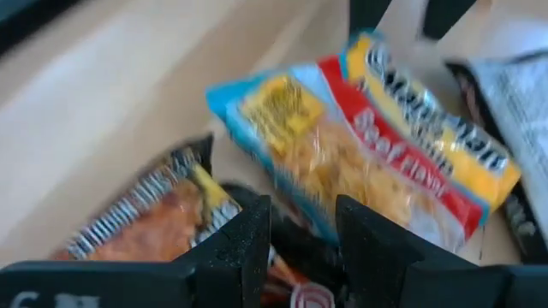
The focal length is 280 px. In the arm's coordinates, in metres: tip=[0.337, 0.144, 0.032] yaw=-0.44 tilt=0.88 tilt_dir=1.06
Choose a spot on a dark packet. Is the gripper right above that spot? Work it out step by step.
Dark packet: pixel (287, 269)
Where the gripper would land: (295, 219)
Gap right in the picture ≈ -0.005 m
Gap up in the picture ≈ -0.021 m
Picture right, in the arm's axes = (cos(yaw), sin(yaw)) = (cos(-0.44), sin(-0.44)) = (0.905, -0.426)
Picture up, in the arm's axes = (-sin(yaw), cos(yaw)) = (0.426, 0.905)
Move = gap right · picture right + gap up · picture up = -0.005 · (0.905, -0.426) + (-0.021) · (0.426, 0.905) = (-0.013, -0.017) m
Target = tip + move = (0.337, 0.144) + (-0.013, -0.017) = (0.324, 0.127) m
Length of the move = √((-0.013)² + (-0.017)²) = 0.021 m
Lined up (within 0.02 m)? 0.021 ≥ 0.02, so no
